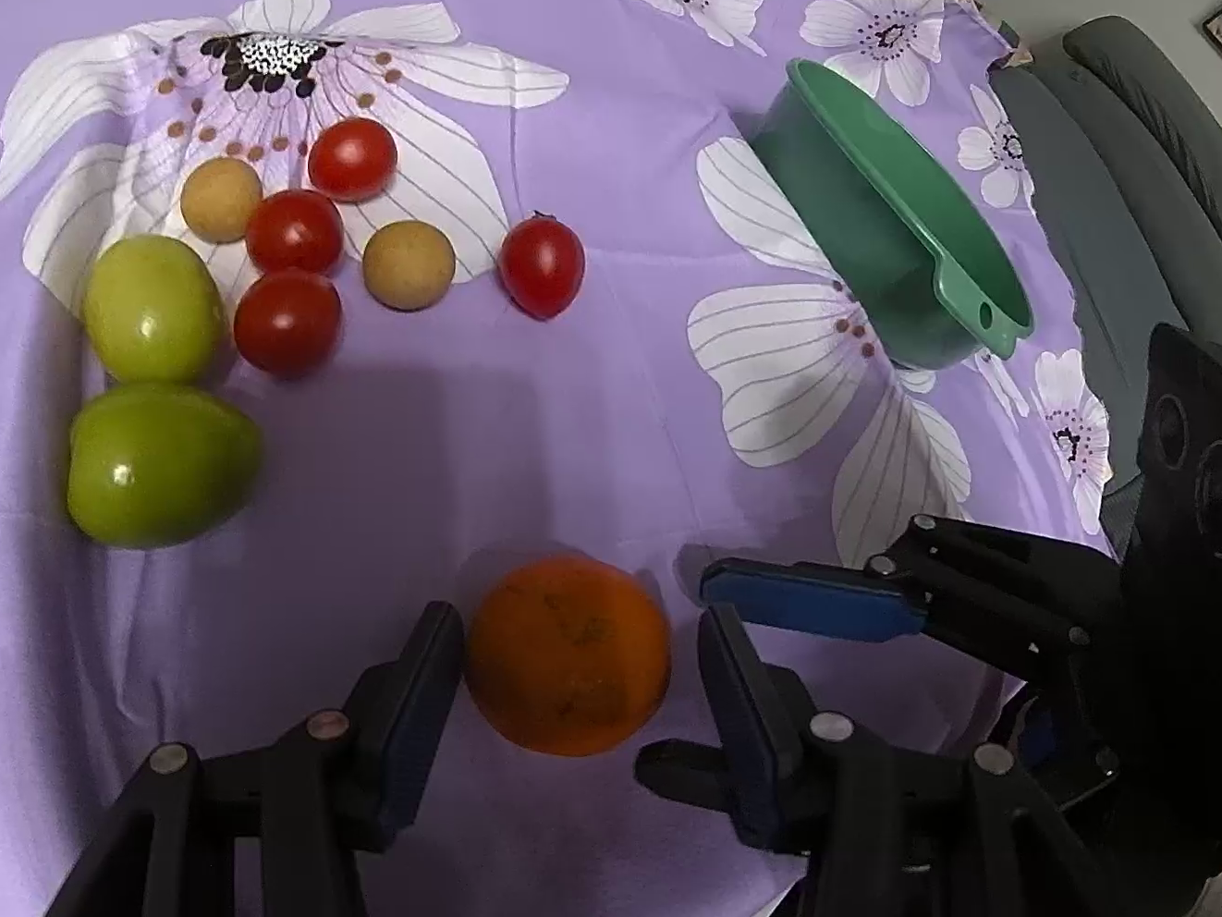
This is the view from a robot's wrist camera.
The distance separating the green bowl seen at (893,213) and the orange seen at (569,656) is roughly 21 centimeters.
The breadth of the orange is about 4 centimeters.
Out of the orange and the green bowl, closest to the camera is the orange.
